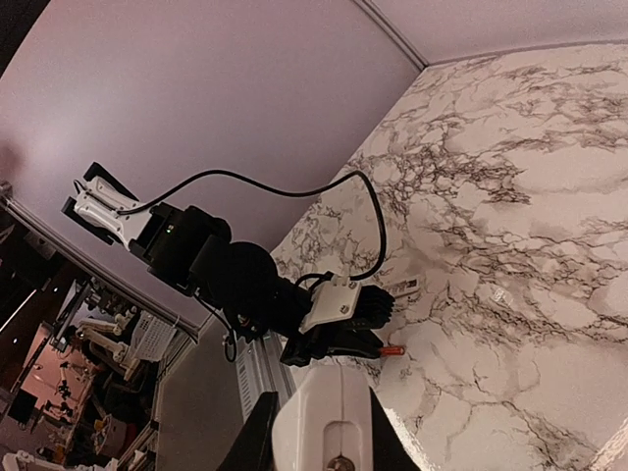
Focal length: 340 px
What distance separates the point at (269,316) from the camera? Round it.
approximately 33 cm

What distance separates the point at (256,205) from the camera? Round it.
approximately 87 cm

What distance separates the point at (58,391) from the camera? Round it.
approximately 276 cm

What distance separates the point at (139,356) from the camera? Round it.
approximately 102 cm

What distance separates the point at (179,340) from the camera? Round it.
approximately 106 cm

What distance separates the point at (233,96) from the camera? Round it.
approximately 78 cm

